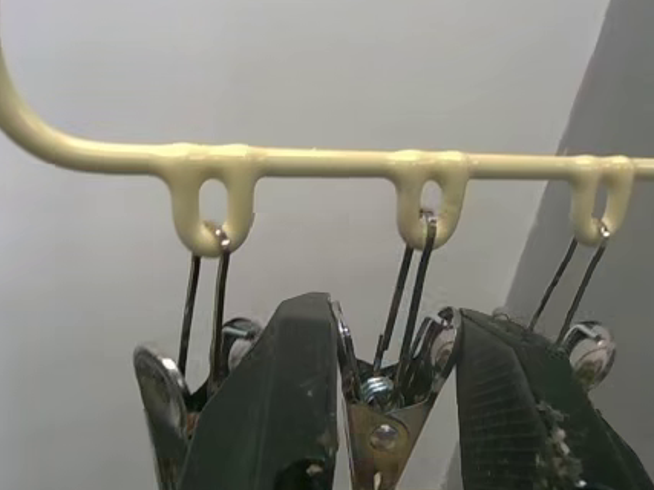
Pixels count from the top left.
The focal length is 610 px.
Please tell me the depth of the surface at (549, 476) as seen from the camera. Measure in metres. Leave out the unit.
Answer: 0.063
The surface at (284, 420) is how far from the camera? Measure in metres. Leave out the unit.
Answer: 0.065
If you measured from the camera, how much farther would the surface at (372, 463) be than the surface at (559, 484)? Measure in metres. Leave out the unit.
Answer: 0.056
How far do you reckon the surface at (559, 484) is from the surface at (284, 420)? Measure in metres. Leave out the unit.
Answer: 0.031
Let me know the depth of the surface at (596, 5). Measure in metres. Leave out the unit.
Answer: 0.862
